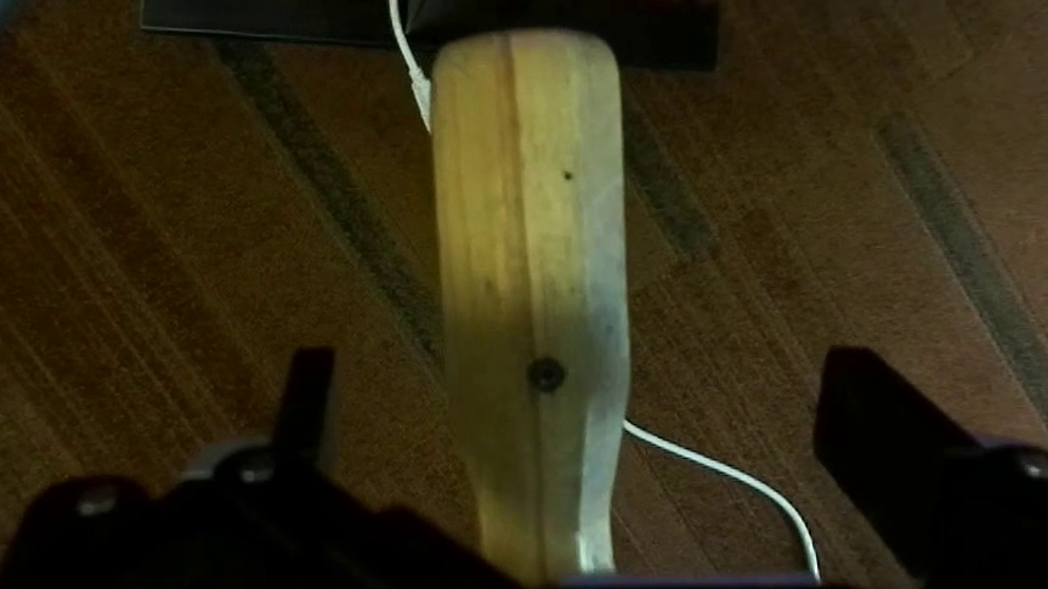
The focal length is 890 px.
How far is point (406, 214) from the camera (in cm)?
102.6
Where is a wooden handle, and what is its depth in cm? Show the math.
Position in the image: (526, 84)
Edge pixels: (443, 311), (625, 304)
Span in the image = √((625 - 443)² + (311 - 304)²) = 182 px
Actual span ≈ 3.4 cm
Distance = focal length · actual span / span in the image = 890 · 3.4 / 182 = 16.6 cm
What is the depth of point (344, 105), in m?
1.01
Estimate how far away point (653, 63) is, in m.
1.00
